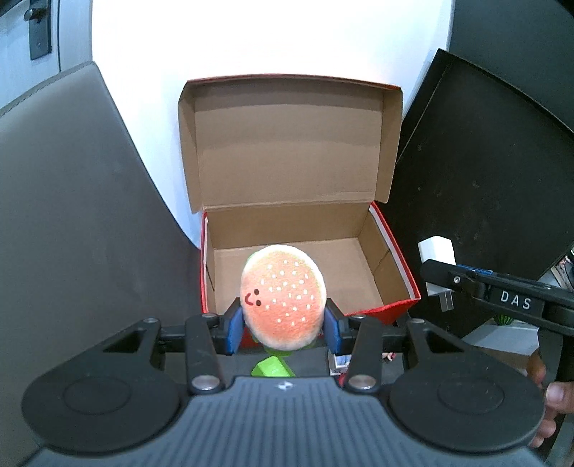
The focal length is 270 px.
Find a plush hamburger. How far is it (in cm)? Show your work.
Pixel: (283, 292)
Opposite edges: (240, 292), (325, 302)
Size in the image = sqrt((325 - 240)**2 + (302 - 292)**2) = 86 px
True size ~ 4.1 cm
Depth = focal length * true size / size in the image = 270 * 4.1 / 86 = 12.9 cm
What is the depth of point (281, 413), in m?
0.049
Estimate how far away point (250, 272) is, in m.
0.126
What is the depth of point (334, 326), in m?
0.110
